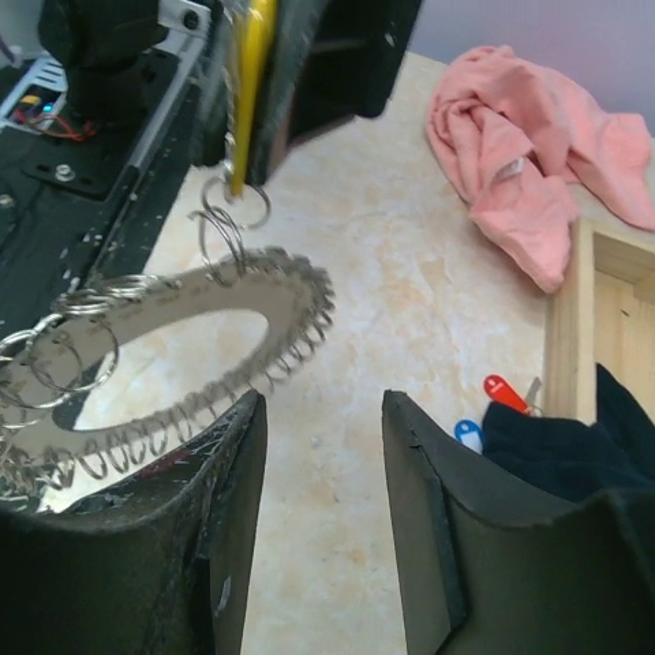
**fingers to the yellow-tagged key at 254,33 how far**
Around 92 mm

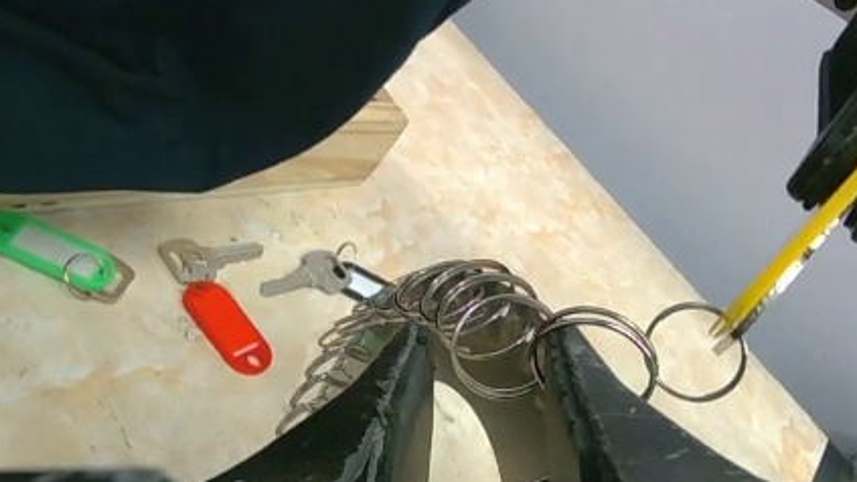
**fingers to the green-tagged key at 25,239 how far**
Around 231 mm

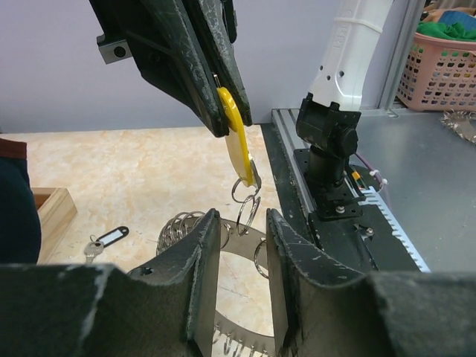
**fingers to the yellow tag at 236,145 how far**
Around 46 mm

